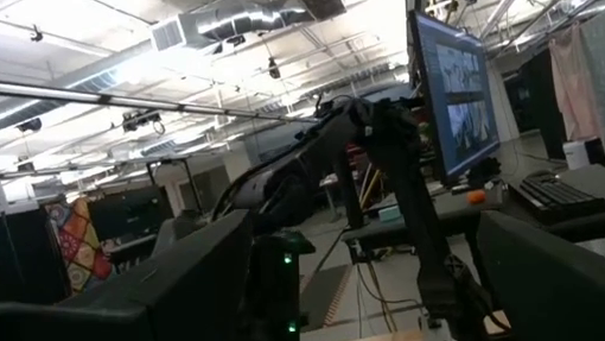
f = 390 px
how much farther the spot at pixel (68, 209) is than the spot at pixel (329, 280)	1.13 meters.
the spot at pixel (381, 55) compared to the spot at pixel (269, 289), nearer	The spot at pixel (269, 289).
Euclidean the spot at pixel (325, 250)–the spot at pixel (68, 209)	3.19 meters.
which farther the spot at pixel (325, 250) vs the spot at pixel (526, 180)	The spot at pixel (325, 250).
